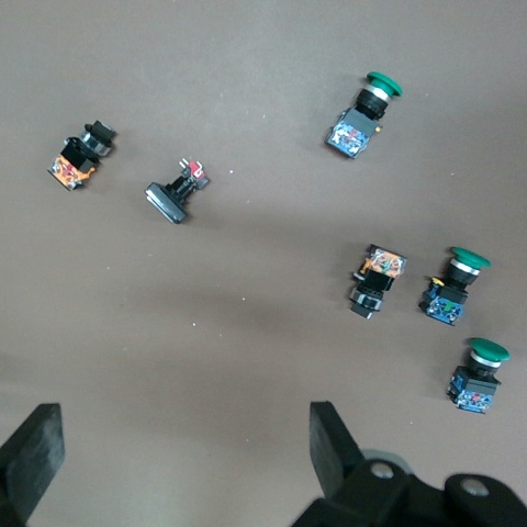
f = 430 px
Input: Give the horizontal offset in the image from the fingertips to the green buttons located at x=459, y=288. [m] A rough figure will do.
Output: right 0.28 metres
Input: Robot self-check: advance 0.63 metres in gripper direction; still short of the green buttons located at x=459, y=288? Yes or no?
Output: no
